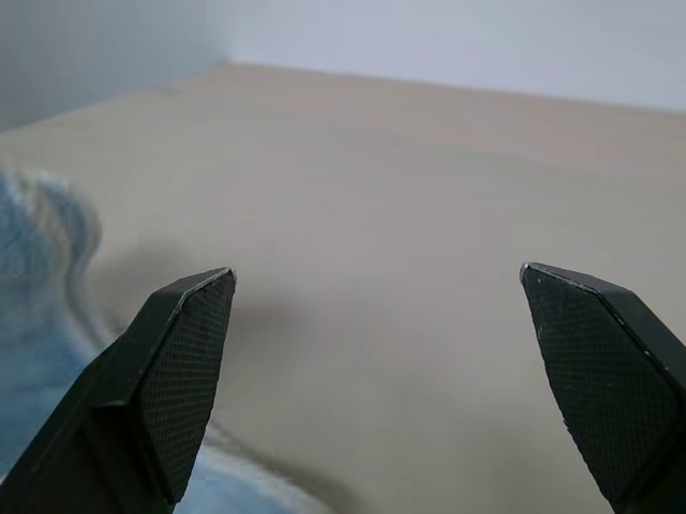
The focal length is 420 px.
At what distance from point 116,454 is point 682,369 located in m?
0.081

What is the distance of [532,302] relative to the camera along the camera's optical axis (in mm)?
97

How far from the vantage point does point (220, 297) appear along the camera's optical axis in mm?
95

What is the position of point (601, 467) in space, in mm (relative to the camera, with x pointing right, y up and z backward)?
(45, -36, -71)

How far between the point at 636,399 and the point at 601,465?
1.5 cm

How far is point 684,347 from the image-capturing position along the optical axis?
0.210 feet

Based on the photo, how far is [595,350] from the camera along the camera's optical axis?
0.074 meters

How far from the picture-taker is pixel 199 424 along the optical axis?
79 millimetres

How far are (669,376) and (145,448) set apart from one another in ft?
0.248

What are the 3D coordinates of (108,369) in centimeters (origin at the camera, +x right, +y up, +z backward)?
(-3.3, -1.6, -6.1)

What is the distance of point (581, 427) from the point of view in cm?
7.7

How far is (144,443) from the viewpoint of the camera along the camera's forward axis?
2.38 inches

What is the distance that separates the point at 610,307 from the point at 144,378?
0.076 meters

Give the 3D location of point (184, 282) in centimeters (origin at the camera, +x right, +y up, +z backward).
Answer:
(-3.1, -0.5, -8.6)

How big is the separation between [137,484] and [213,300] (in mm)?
37

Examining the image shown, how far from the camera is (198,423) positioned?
78 millimetres

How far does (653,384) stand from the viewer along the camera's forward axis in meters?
0.061
